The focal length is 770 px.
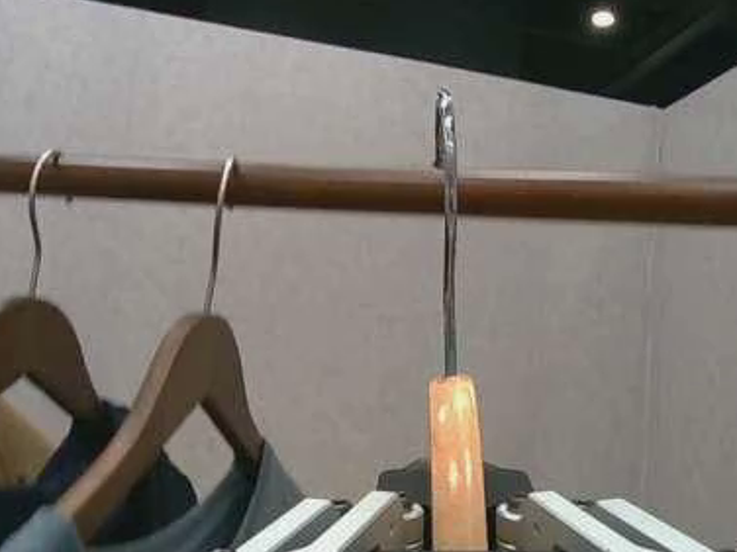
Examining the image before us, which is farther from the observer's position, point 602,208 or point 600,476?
point 600,476

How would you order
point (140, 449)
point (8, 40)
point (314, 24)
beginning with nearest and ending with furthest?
point (140, 449)
point (8, 40)
point (314, 24)

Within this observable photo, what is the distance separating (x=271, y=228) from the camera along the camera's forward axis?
209.8cm

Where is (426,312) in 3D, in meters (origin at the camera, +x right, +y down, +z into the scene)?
(0.164, 0.103, 2.144)

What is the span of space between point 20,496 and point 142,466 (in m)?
0.09

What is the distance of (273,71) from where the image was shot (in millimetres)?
2148

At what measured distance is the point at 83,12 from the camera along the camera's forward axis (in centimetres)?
207.3

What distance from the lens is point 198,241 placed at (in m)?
2.06

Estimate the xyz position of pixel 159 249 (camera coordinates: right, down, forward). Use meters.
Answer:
(-0.543, -0.068, 2.047)

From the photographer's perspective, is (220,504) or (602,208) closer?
(602,208)

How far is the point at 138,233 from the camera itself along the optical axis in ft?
6.70

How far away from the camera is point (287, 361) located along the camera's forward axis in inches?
81.49

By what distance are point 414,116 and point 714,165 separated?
82.7 cm

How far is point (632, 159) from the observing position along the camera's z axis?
7.451ft

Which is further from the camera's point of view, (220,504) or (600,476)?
(600,476)

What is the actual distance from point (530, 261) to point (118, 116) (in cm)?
118.3

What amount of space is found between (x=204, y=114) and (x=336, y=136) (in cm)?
35.6

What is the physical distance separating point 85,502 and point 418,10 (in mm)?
5376

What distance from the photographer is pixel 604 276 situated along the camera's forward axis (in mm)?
2207

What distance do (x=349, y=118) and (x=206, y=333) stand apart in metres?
1.83

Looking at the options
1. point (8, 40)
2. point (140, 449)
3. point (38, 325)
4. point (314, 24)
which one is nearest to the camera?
point (140, 449)

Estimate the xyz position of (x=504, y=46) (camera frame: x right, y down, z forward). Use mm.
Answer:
(951, -1597, 5342)

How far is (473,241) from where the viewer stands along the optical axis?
2.15 meters
